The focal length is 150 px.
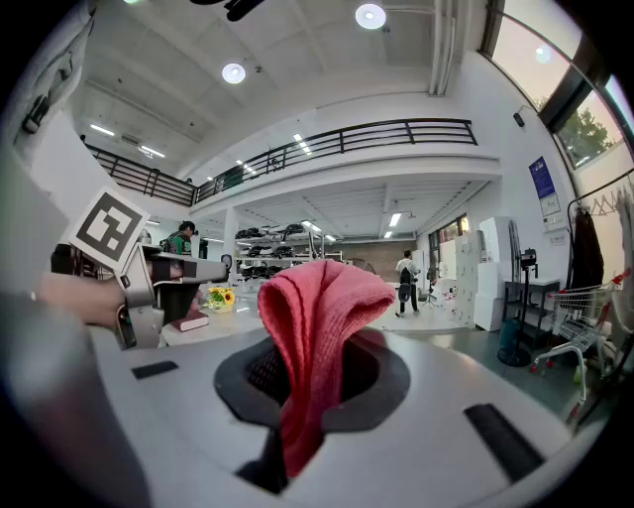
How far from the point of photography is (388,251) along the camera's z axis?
5.862 meters

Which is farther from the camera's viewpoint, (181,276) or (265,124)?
(265,124)

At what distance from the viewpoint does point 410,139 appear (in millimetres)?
2081

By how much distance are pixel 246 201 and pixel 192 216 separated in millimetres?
2676

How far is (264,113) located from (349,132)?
275.9cm

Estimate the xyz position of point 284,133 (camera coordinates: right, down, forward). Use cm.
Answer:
(-90.6, -320.3, 353.1)

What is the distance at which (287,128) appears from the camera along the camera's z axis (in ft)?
11.324

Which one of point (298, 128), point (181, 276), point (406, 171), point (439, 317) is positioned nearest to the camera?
point (181, 276)

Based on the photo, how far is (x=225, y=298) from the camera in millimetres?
813

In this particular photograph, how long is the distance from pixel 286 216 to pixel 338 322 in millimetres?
4841

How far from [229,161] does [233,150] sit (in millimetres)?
458

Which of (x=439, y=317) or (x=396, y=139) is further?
(x=439, y=317)

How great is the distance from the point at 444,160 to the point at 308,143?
8.627 feet

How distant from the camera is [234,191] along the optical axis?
10.246 ft

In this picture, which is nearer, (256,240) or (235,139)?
(256,240)

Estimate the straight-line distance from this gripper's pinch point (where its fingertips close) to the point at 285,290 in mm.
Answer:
45

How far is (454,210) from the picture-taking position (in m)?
3.130

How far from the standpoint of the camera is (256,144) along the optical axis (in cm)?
390.6

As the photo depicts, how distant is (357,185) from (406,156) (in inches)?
36.56

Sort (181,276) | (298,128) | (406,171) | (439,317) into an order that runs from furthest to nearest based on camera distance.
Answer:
(298,128) > (439,317) > (406,171) > (181,276)

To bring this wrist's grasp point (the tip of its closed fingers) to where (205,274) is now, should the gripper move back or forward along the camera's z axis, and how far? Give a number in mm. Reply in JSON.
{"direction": "forward", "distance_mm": 40}

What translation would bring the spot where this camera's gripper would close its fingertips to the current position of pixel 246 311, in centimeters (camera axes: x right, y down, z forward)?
(-47.2, 37.6, 79.8)

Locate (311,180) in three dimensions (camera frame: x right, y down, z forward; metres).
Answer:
(-0.098, -1.191, 2.491)

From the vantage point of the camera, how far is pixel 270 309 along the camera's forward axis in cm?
7.7

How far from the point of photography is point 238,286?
288.1 centimetres

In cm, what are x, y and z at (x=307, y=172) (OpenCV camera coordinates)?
(-17.0, -134.5, 248.5)

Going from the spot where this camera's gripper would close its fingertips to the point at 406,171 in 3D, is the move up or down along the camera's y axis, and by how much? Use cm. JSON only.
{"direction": "up", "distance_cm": 122.1}
